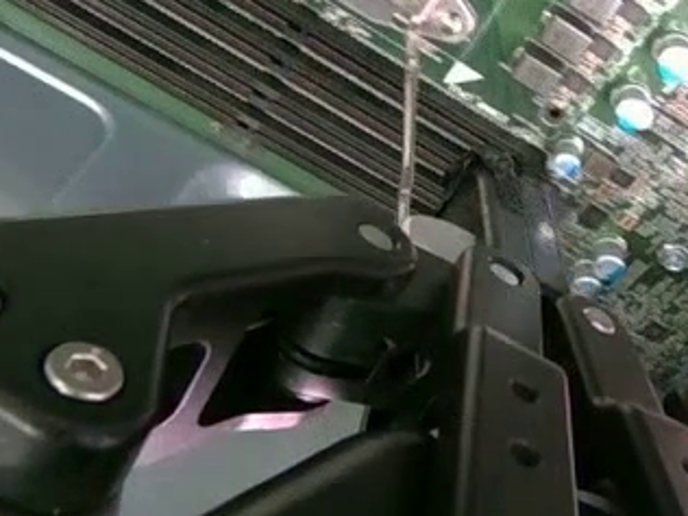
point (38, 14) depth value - 22 centimetres
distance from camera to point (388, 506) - 8 centimetres
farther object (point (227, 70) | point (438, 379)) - point (227, 70)
